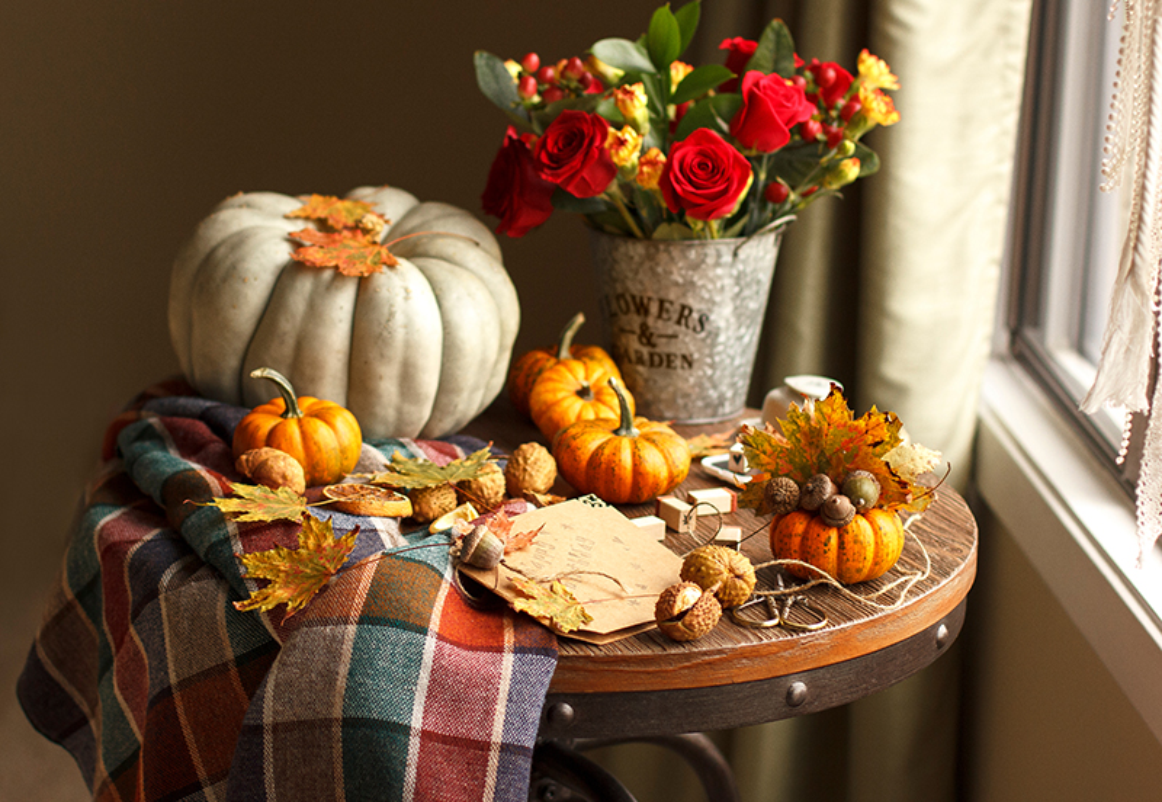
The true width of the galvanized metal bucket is 5.0 inches.
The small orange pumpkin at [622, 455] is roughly 3.3 inches across.
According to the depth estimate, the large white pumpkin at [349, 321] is 39.4 inches from the camera.
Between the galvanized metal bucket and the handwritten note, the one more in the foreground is the handwritten note.
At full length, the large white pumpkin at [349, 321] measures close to 9.0 inches.
